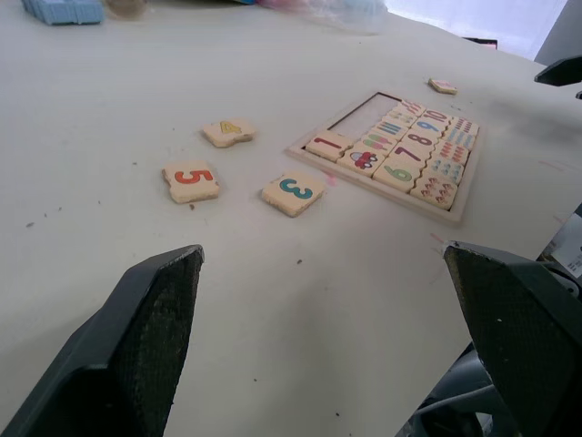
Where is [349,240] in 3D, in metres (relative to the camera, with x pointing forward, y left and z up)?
(0.199, -0.033, -0.013)

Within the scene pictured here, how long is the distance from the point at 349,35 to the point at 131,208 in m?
0.530

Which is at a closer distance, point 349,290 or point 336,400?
point 336,400

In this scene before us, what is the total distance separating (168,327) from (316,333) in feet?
0.279

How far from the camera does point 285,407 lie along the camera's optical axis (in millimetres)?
125

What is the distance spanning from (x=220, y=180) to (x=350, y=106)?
18.3 centimetres

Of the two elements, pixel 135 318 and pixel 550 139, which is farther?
pixel 550 139

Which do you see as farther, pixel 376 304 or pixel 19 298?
pixel 376 304

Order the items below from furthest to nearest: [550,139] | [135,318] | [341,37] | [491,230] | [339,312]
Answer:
1. [341,37]
2. [550,139]
3. [491,230]
4. [339,312]
5. [135,318]

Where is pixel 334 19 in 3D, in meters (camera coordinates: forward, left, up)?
(0.614, -0.076, 0.342)

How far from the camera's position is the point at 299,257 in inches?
7.17

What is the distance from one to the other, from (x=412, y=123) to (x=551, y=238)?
15.7 cm

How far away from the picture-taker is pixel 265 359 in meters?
0.137

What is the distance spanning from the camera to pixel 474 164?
0.973 ft

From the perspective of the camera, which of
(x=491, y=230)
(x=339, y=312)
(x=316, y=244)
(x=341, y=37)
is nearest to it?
(x=339, y=312)

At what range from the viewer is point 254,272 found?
169mm

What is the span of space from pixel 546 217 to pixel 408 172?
10.5 centimetres

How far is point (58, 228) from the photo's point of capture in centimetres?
16.7

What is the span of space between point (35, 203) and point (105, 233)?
4.2 cm

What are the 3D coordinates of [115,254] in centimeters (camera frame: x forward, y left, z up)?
(16.2, 7.9, -1.7)

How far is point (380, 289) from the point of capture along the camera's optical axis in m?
0.175

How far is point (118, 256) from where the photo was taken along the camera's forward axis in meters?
0.161

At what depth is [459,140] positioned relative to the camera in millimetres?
326
